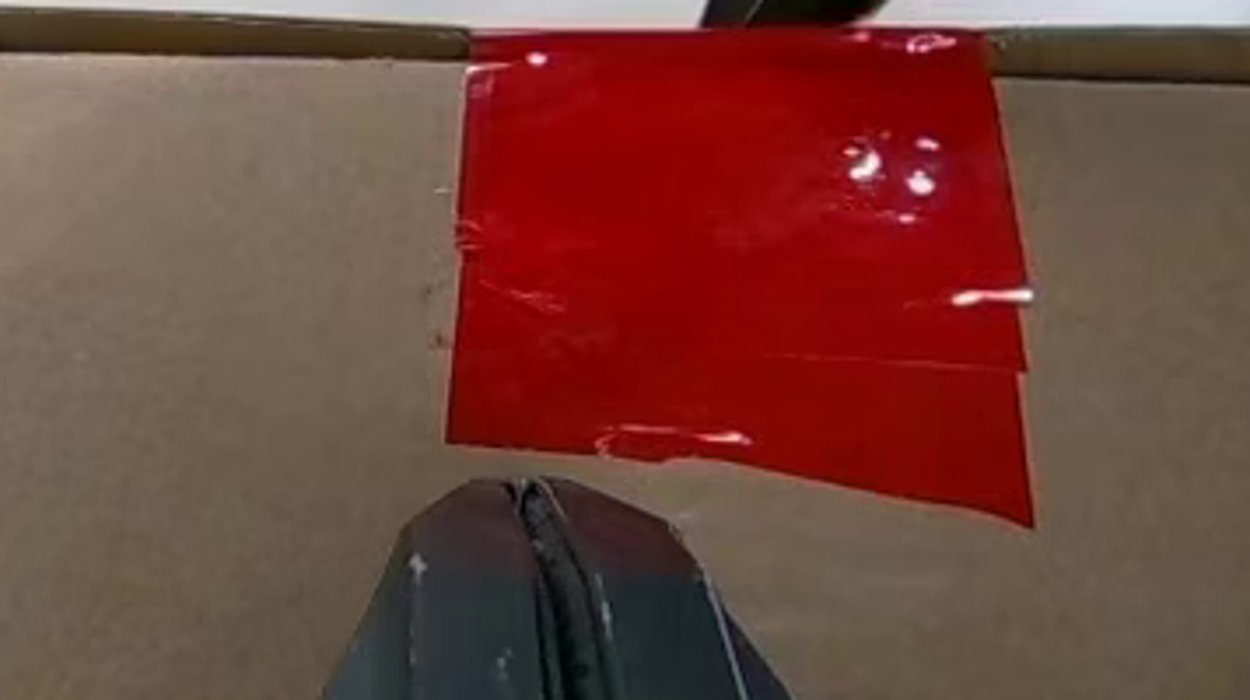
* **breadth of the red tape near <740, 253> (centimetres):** 4.5
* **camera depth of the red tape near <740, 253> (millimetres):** 111
